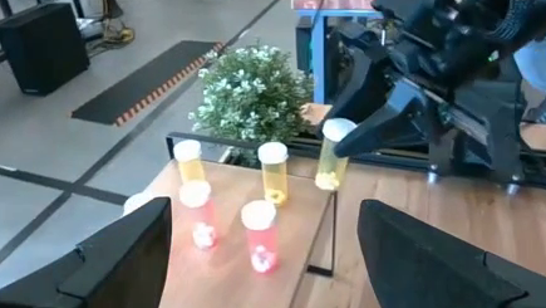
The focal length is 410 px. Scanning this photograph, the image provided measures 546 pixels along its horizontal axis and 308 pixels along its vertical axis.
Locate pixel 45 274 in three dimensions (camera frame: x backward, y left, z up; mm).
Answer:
(-61, 36, -19)

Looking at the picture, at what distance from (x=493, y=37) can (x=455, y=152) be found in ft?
1.226

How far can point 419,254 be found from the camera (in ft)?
0.267

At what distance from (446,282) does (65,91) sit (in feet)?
11.305

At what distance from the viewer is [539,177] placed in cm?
60.8

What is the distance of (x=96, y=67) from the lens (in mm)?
3387

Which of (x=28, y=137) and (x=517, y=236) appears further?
(x=28, y=137)

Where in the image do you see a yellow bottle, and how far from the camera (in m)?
(328, 164), 0.347 m

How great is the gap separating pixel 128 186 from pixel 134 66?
5.436ft

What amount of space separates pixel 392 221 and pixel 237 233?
298 millimetres

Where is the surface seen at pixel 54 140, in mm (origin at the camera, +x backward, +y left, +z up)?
(-2458, 1389, 88)

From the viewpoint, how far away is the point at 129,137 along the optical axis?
242.3cm

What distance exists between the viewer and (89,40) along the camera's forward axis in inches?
149.92

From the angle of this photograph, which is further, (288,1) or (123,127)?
(288,1)

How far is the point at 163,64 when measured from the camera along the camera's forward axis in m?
3.292

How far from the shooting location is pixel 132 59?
135.94 inches

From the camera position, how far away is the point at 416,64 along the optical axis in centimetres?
31.3

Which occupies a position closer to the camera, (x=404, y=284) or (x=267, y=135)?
(x=404, y=284)
